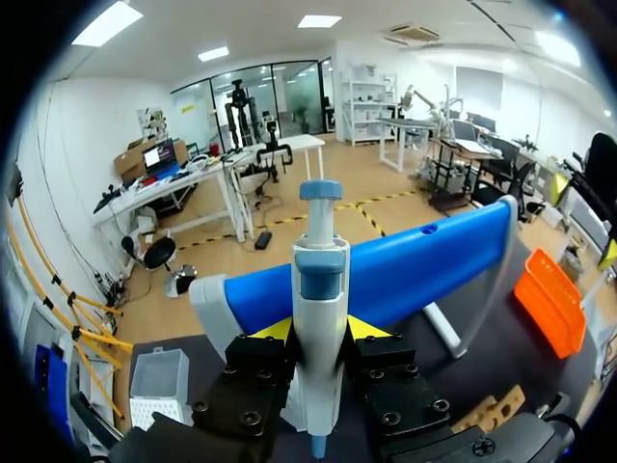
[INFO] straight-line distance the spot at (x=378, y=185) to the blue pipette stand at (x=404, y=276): 253 cm.
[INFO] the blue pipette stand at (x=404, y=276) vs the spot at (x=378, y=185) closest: The blue pipette stand at (x=404, y=276).
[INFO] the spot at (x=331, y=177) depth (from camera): 274 cm.
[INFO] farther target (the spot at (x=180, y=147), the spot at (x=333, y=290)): The spot at (x=180, y=147).
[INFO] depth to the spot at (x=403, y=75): 338 cm.
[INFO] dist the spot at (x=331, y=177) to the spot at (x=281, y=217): 109 cm.
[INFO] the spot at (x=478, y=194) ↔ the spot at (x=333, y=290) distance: 183 cm.
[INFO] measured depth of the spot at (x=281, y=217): 206 cm.
